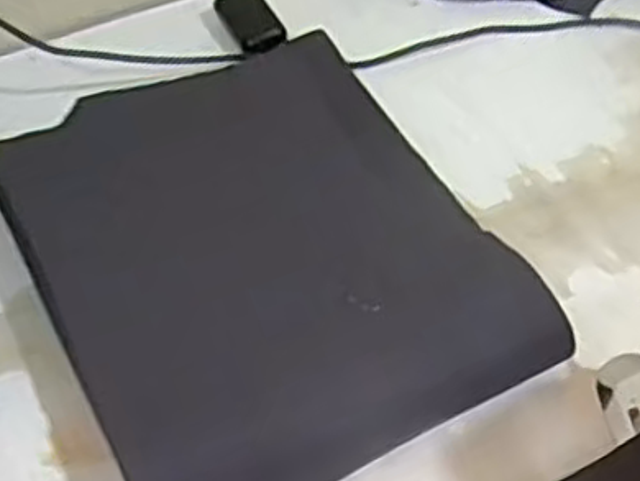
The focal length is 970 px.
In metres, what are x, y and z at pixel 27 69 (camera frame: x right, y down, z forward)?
(-0.260, -0.151, 0.932)

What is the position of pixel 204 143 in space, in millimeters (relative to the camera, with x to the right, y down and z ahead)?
(-85, -72, 753)

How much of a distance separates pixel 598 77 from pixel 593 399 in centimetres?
34.0

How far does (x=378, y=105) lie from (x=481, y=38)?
147 mm

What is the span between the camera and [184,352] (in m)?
0.630

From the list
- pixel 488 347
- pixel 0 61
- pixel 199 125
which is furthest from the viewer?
pixel 0 61

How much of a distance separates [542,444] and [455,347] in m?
0.088

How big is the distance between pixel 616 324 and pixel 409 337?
0.167 metres

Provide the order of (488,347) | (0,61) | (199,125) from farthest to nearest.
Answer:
(0,61) > (199,125) > (488,347)

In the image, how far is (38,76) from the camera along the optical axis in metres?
0.921

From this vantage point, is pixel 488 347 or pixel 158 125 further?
pixel 158 125

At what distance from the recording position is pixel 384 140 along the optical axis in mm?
778

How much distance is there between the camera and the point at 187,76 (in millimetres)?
819

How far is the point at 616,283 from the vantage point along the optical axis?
712 mm

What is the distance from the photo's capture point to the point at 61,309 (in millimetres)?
669

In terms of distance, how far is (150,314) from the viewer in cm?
65.3

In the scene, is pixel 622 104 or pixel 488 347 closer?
pixel 488 347

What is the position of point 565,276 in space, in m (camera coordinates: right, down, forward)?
(0.187, 0.027, 0.720)

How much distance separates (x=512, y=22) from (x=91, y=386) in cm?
52.1

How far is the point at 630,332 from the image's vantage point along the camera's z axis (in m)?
0.686

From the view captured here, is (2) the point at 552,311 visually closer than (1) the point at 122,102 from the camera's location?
Yes

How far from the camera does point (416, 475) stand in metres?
0.627

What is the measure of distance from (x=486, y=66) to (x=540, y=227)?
19.5cm
